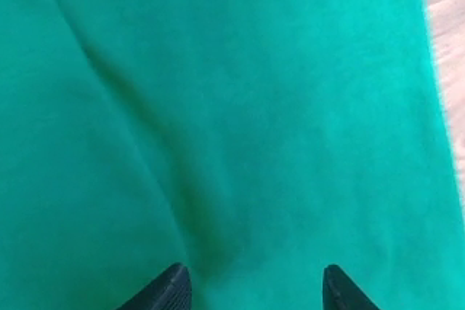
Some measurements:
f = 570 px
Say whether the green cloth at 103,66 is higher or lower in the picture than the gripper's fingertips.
higher
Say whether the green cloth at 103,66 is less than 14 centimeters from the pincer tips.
yes
